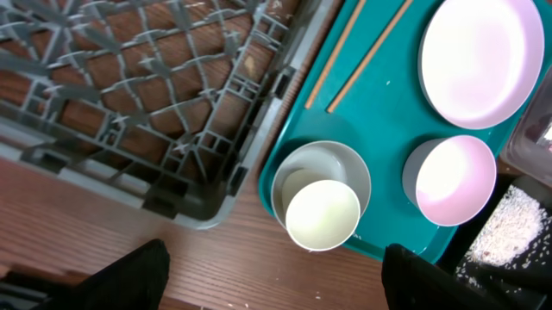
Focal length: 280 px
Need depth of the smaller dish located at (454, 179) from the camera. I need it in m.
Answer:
approximately 0.393 meters
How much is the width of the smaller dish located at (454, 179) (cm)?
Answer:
approximately 11.4 centimeters
